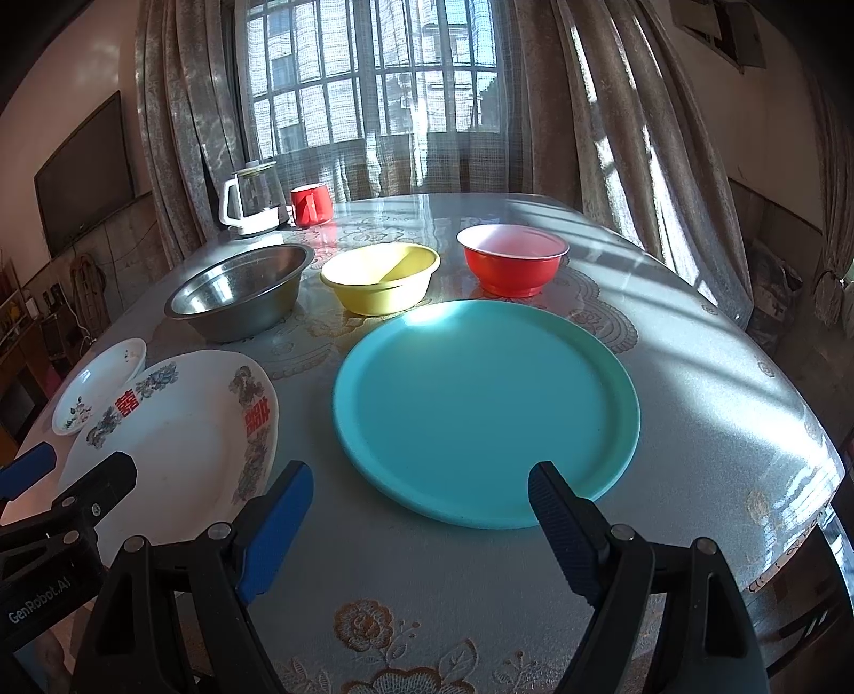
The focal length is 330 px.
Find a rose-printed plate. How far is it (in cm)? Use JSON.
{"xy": [197, 420], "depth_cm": 19.8}
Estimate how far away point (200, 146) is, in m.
0.736
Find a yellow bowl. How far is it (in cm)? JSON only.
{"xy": [369, 292], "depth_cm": 27.2}
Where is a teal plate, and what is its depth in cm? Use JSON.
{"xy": [455, 396], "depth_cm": 21.6}
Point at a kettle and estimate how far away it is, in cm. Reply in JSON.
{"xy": [256, 186], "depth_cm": 60.9}
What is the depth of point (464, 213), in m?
0.615
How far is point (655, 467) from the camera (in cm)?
15.7
